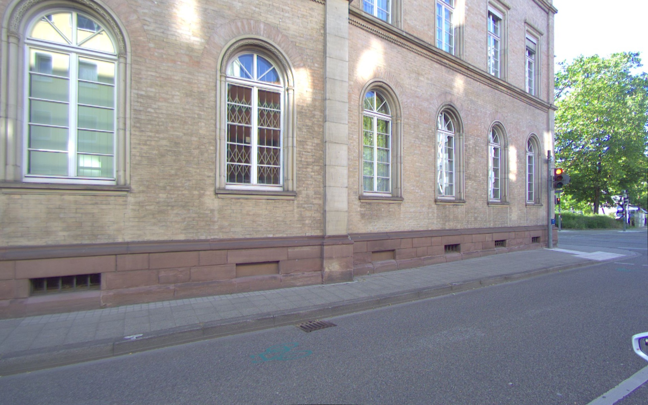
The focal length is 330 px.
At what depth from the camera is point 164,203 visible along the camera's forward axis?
18.1 ft

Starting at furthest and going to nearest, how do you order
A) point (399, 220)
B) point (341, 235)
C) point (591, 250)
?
point (591, 250)
point (399, 220)
point (341, 235)

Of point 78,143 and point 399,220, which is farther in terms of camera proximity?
point 399,220

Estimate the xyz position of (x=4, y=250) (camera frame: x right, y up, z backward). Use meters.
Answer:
(-4.46, -0.61, -4.61)

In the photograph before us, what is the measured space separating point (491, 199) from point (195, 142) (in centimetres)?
1000

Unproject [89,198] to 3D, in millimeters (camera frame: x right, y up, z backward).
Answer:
(-3618, 100, -5078)

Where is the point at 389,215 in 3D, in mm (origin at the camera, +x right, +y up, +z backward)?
(1631, -249, -8548)

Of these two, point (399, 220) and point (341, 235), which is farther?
point (399, 220)

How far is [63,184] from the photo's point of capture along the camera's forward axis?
16.0 feet

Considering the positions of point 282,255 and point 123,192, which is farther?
point 282,255

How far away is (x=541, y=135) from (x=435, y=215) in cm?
847

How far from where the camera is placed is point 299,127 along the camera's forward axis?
6.79 metres

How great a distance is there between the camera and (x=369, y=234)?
8027 millimetres

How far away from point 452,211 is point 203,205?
7.50 m

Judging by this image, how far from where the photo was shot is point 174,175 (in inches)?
222

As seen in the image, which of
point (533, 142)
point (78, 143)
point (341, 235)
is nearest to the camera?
point (78, 143)

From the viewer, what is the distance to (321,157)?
6942 millimetres

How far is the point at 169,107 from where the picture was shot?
5579 millimetres

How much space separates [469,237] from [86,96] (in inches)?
412

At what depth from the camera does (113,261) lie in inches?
201

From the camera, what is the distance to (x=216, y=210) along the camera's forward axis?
598 centimetres

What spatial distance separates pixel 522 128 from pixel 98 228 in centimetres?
1450

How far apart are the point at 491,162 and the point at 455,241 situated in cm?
419
